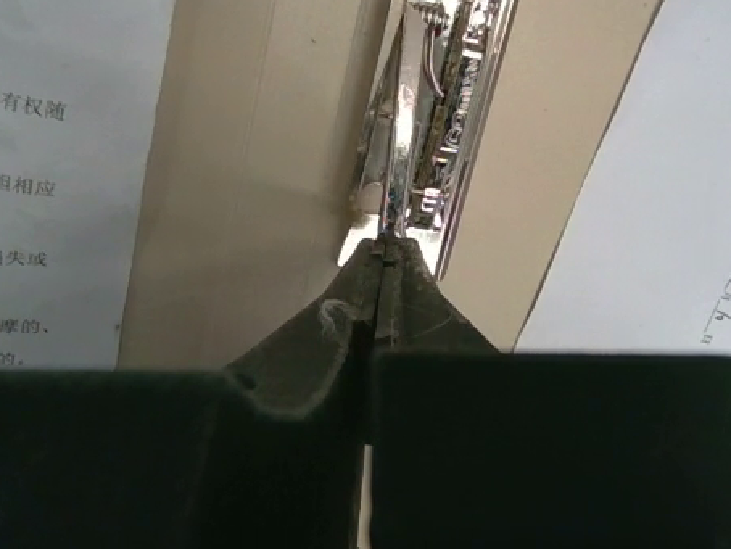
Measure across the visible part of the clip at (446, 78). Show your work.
Actual size ≈ 2.7 cm
Endpoints: (379, 62), (491, 89)
Size in pixels = √((491 − 379)² + (89 − 62)²) = 115 px
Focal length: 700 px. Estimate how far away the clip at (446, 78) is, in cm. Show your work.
Distance from the camera = focal length × actual size / size in pixels = 700 × 2.7 / 115 = 16.4 cm
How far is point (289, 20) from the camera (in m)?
0.158
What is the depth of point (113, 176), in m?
0.157
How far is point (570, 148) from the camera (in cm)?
18.4
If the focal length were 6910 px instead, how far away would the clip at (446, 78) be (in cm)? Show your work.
Distance from the camera = focal length × actual size / size in pixels = 6910 × 2.7 / 115 = 162.2 cm
